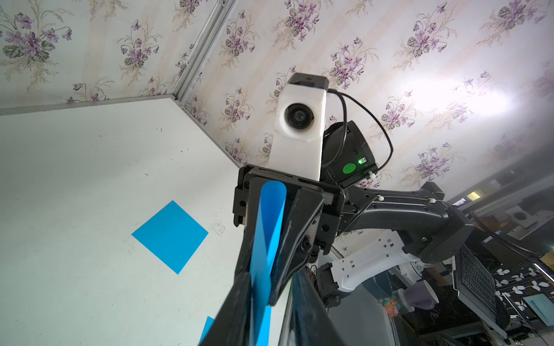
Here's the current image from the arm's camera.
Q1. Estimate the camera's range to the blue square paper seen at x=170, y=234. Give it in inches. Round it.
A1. Around 17in.

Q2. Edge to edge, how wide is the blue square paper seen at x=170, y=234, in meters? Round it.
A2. Around 0.12m.

